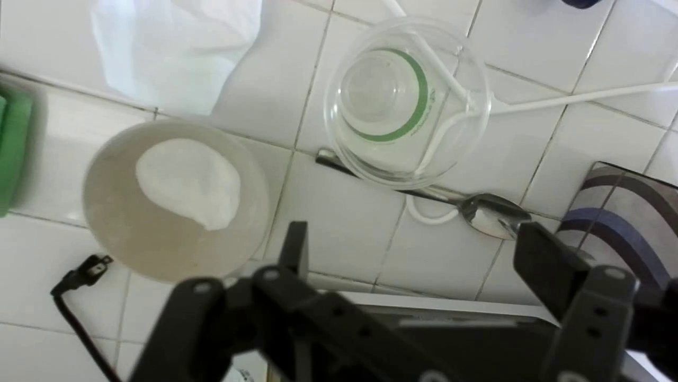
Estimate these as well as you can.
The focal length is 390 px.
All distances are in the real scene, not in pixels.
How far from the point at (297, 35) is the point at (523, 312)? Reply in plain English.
Around 32.5 cm.
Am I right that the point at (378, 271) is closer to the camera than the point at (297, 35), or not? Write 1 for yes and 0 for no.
0
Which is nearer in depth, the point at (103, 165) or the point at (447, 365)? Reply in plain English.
Looks like the point at (447, 365).
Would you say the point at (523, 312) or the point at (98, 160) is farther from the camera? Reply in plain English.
The point at (523, 312) is more distant.
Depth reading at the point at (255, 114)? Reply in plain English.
Roughly 31.5 cm from the viewpoint.
